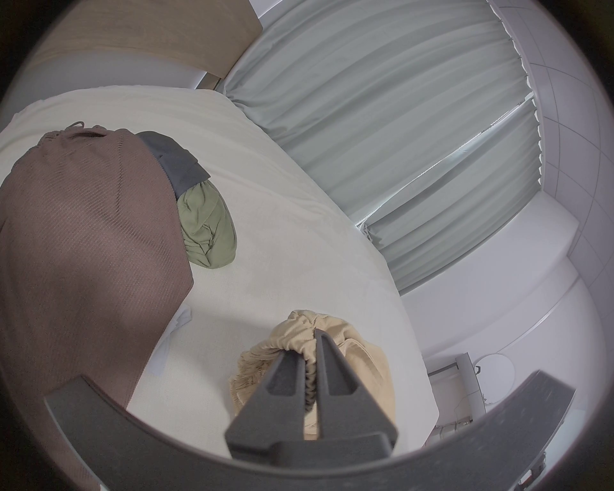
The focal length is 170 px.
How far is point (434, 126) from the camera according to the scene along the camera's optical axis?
816 millimetres

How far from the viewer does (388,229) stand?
139.3 centimetres

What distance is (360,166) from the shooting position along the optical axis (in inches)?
42.10

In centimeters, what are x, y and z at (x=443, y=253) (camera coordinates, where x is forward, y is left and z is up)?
(155.9, -156.0, -9.3)

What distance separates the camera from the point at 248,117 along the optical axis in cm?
82.4

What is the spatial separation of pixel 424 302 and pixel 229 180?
232.6 cm

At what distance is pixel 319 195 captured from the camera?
0.976 metres

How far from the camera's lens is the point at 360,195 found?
1.219 m

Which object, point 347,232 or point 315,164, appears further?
point 315,164

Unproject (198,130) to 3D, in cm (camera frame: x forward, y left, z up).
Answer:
(35.2, 30.4, 32.2)

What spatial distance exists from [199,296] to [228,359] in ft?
0.279

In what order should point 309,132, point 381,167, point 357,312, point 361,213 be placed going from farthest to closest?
point 361,213 > point 381,167 > point 309,132 > point 357,312

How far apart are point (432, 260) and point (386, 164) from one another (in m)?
1.290

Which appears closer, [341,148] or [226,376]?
[226,376]

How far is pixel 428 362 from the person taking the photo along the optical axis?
5.321 ft

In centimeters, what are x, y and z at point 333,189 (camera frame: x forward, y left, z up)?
(119.8, -19.5, 42.3)

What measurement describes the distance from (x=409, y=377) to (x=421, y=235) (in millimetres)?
1366

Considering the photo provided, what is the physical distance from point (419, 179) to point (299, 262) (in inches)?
49.77

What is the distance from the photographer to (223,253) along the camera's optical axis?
222 mm

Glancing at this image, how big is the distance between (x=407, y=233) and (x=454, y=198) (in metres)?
0.559

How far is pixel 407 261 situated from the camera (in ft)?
5.352

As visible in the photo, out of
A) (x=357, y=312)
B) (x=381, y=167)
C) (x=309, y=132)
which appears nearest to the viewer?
(x=357, y=312)

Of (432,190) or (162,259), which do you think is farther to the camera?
(432,190)
